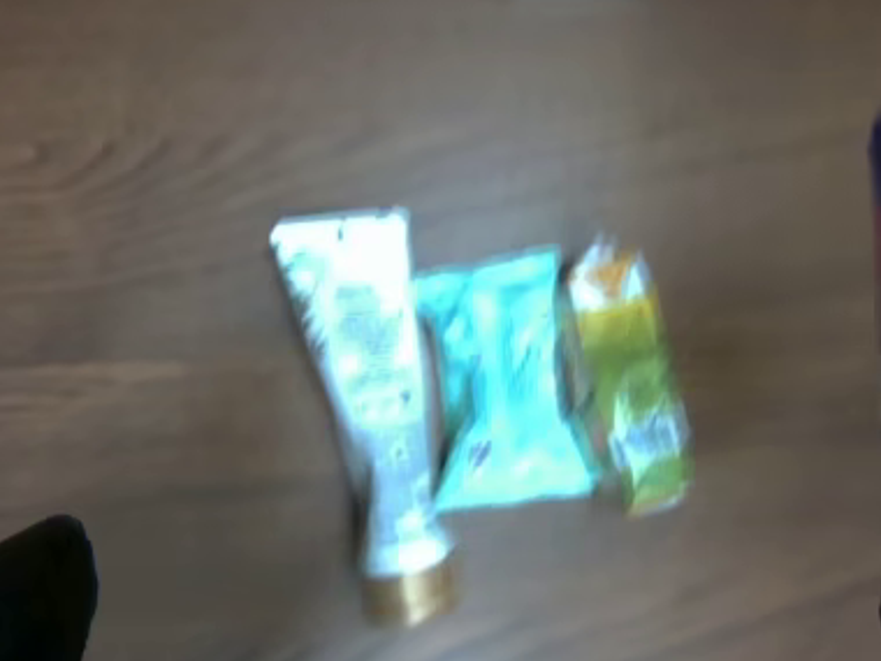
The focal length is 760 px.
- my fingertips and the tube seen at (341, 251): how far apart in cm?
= 32.8
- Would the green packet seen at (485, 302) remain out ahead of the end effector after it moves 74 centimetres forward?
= No.
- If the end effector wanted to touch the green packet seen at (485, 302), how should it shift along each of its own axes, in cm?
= 0.5 right, then 11.7 down, then 30.1 forward
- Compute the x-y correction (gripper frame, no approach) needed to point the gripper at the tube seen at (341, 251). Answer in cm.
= 7.3 left, then 8.9 down
